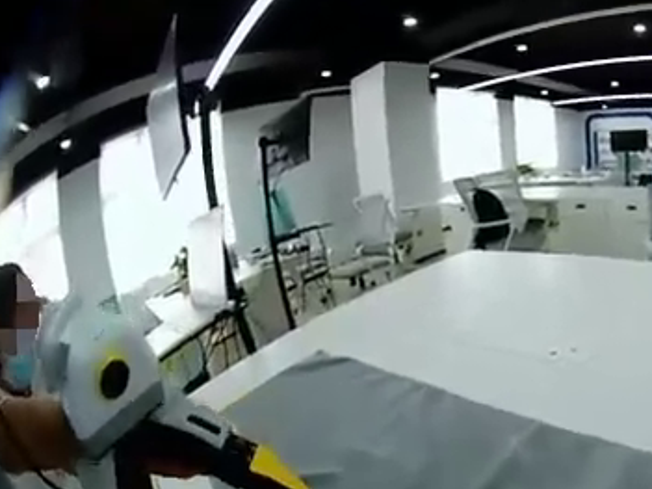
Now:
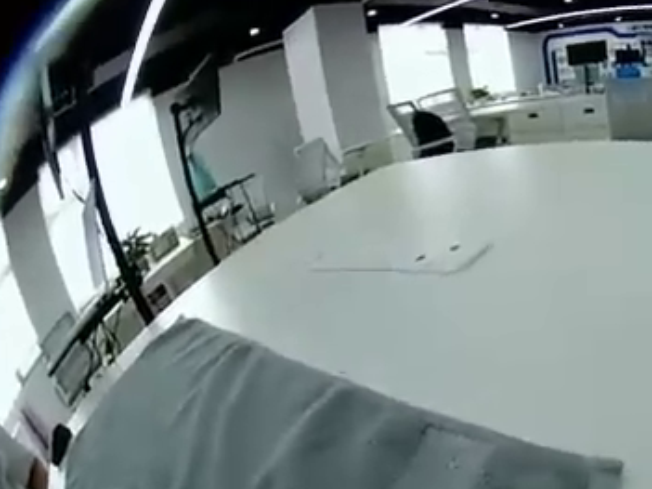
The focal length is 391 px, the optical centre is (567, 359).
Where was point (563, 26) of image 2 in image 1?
[607, 108]
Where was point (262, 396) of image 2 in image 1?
[476, 424]
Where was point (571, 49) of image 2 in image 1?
[614, 136]
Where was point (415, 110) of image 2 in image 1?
[475, 187]
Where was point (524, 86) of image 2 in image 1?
[567, 165]
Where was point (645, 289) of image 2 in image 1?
out of view
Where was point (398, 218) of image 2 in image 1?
[518, 315]
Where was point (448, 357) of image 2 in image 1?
[596, 414]
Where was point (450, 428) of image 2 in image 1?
[608, 444]
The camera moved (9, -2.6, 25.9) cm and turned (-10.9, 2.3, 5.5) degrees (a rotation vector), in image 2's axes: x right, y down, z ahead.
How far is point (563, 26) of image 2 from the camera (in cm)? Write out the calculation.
In image 1: (607, 108)
Lens distortion: too large to triangulate
Depth: about 465.9 cm
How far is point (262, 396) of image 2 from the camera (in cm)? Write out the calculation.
In image 1: (476, 424)
Lens distortion: too large to triangulate
Depth: about 21.5 cm
